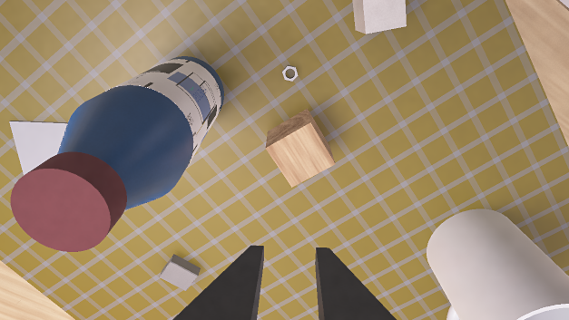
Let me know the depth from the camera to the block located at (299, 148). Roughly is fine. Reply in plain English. About 241 millimeters.
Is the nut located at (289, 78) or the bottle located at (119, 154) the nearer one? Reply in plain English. The bottle.
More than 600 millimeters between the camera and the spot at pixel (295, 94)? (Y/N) N
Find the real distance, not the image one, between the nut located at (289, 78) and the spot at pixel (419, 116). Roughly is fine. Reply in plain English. They're about 101 millimeters apart.
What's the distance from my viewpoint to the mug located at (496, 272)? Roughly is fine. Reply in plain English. 240 millimeters.
